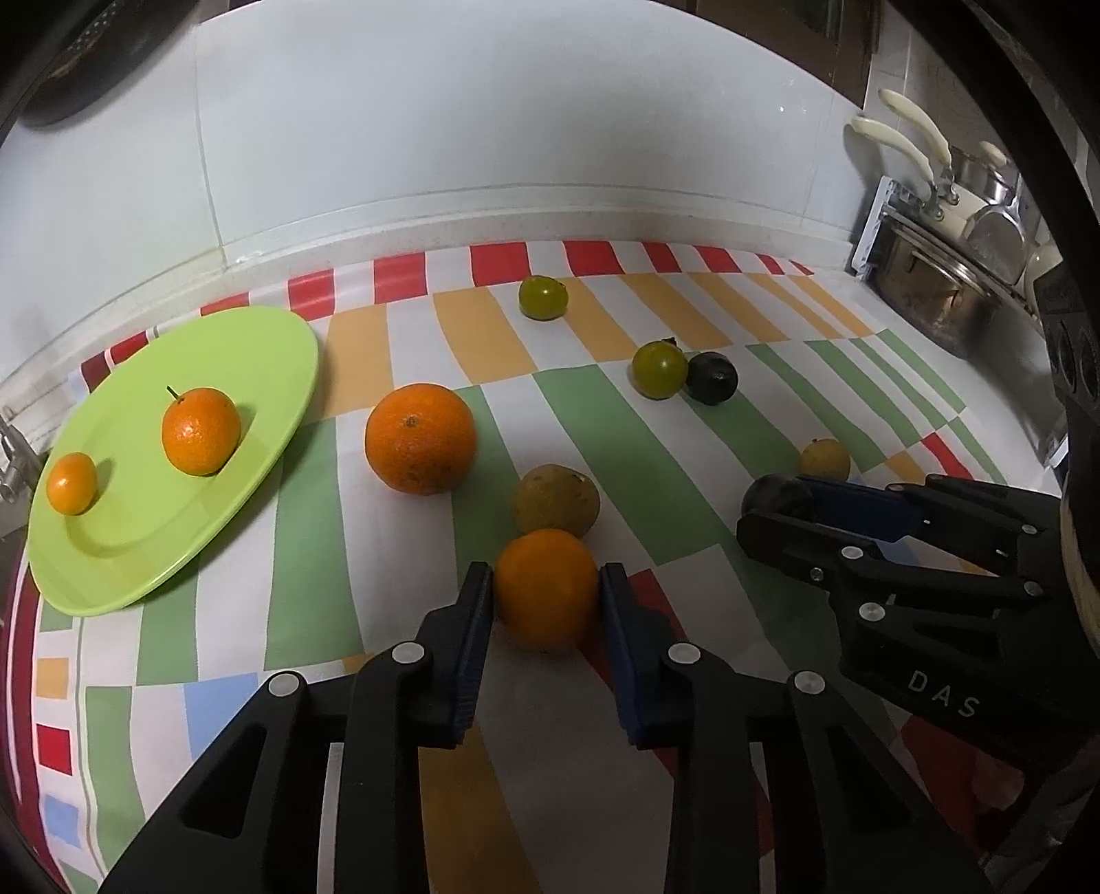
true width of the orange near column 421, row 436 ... 4 cm
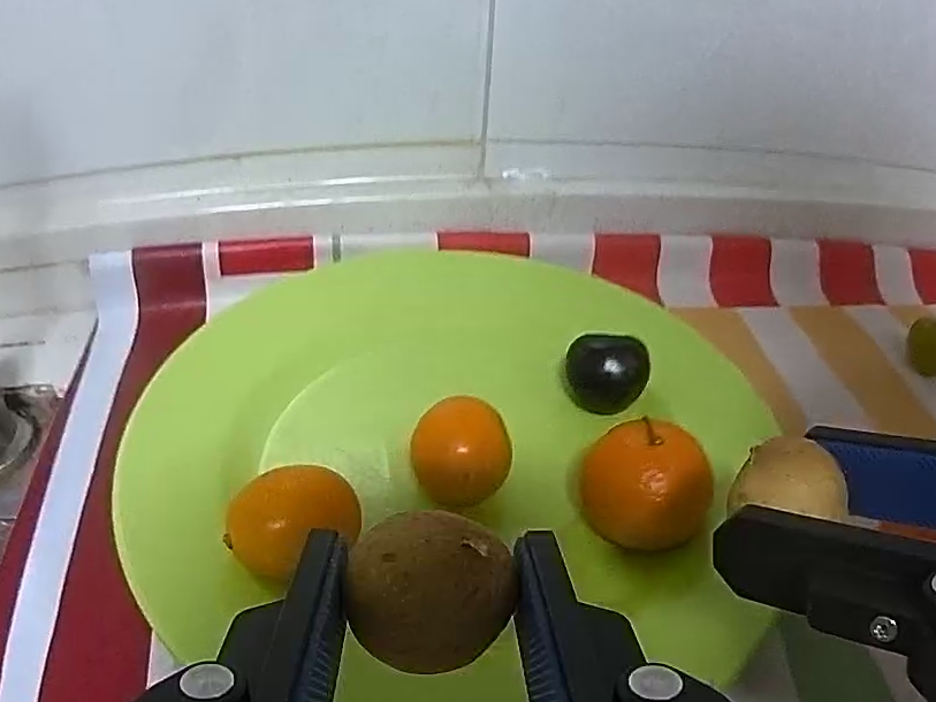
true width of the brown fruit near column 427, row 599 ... 3 cm
